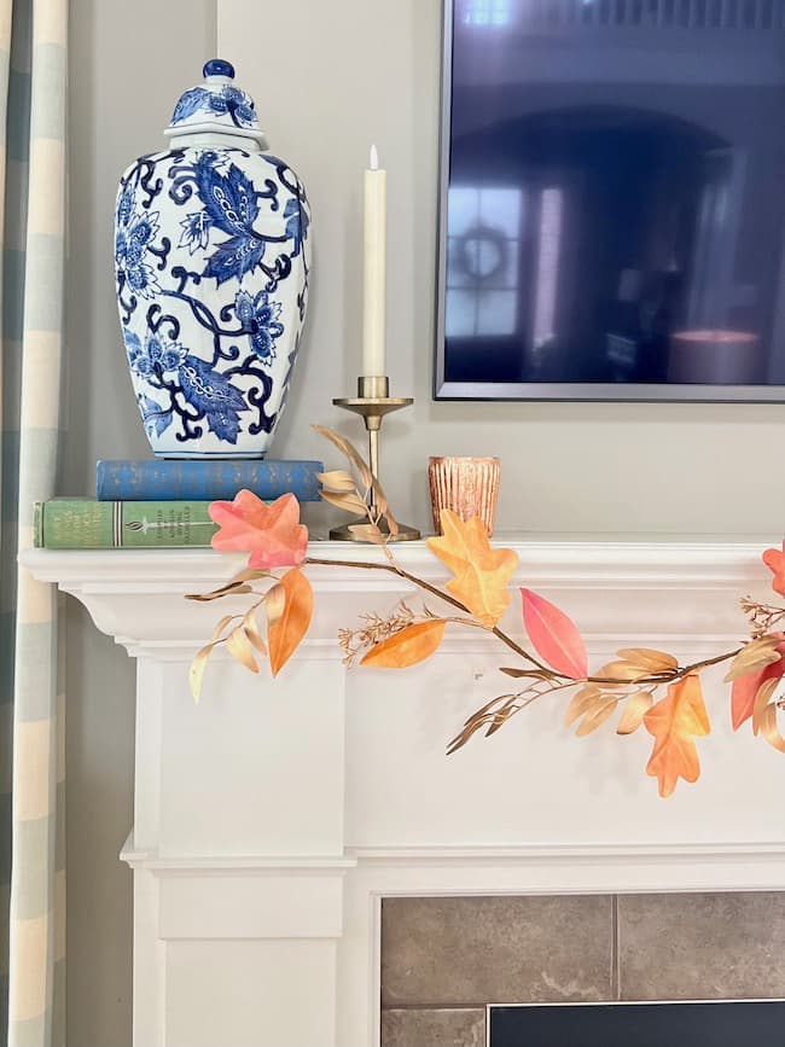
<question>Which is nearer to the camera, would you say: the green hardcover book at (x=121, y=524) or the point at (x=77, y=343)?</question>
<answer>the green hardcover book at (x=121, y=524)</answer>
<question>Camera distance of the point at (x=713, y=509)?</question>
<answer>about 1.6 m</answer>
<question>how far away is the white taper candle at (x=374, y=271) from the camera in this shot</question>
<answer>about 1.4 m</answer>
<question>For this image, determine the depth of the blue hardcover book at (x=204, y=478).</question>
<answer>about 1.3 m</answer>
<question>Find the real distance, not the image one, between the white taper candle at (x=374, y=271) and the blue hardcover book at (x=204, y=478).</question>
<answer>about 0.3 m</answer>
<question>Give me the range from the camera to the ginger jar lid at (x=216, y=106).</question>
<answer>about 1.4 m</answer>
<question>If I'm looking through this camera, how far away is the blue and white ginger jar at (x=213, y=277)?</question>
<answer>about 1.4 m</answer>
<question>How far is the brass candlestick at (x=372, y=419) from me, looking through this camera?</question>
<answer>about 1.4 m</answer>
